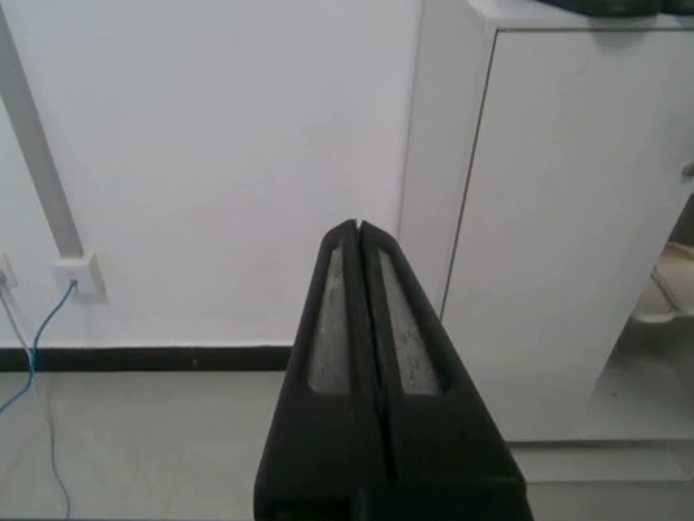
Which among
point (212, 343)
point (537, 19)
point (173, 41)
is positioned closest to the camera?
point (537, 19)

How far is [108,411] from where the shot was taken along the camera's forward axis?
88.2 centimetres

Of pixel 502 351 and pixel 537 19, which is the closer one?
pixel 537 19

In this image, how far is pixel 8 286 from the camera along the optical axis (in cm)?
81.2

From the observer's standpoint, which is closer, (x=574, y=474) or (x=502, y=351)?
(x=502, y=351)

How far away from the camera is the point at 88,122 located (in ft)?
2.199

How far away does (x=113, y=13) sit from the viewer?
1.963 ft

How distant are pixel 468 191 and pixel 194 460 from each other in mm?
646

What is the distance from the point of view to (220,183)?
2.434ft

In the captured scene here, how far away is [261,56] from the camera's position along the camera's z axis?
64.7 centimetres

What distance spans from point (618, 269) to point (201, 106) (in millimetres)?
549

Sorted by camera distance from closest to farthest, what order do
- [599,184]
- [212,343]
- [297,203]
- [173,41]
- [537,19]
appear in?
[537,19]
[599,184]
[173,41]
[297,203]
[212,343]

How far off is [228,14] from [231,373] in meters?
0.623

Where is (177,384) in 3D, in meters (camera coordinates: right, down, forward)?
(-0.320, 0.232, 0.928)

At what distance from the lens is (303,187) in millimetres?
760

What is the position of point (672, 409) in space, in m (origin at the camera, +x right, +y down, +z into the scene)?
(0.508, 0.233, 0.819)

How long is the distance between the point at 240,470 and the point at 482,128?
26.19 inches

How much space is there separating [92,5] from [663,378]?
1001 millimetres

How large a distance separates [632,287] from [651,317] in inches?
4.91

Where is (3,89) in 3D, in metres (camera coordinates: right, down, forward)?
(-0.440, -0.219, 0.617)

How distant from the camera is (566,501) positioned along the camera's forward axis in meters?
0.840

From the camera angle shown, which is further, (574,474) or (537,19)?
(574,474)

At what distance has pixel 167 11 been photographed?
60.5 cm
